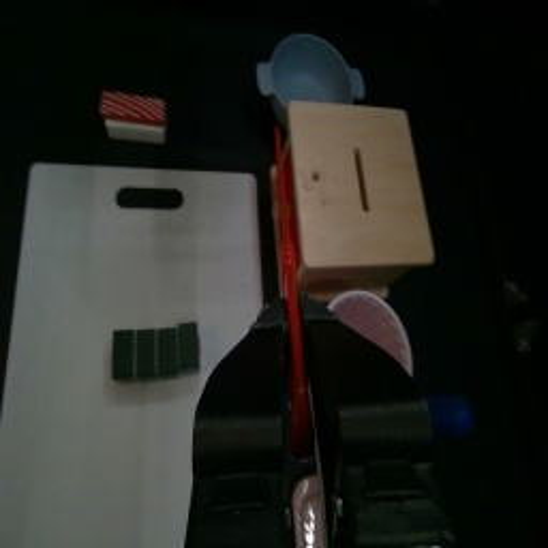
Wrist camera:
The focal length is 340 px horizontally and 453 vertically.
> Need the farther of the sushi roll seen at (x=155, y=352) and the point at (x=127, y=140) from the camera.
The point at (x=127, y=140).
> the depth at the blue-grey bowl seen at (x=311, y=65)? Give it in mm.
487 mm.
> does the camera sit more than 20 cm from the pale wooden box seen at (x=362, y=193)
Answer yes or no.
Yes.
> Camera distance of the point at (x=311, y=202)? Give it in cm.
35.0 cm.
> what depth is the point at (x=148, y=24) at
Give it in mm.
477 mm.
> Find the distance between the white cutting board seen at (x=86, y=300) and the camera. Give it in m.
0.376 m.
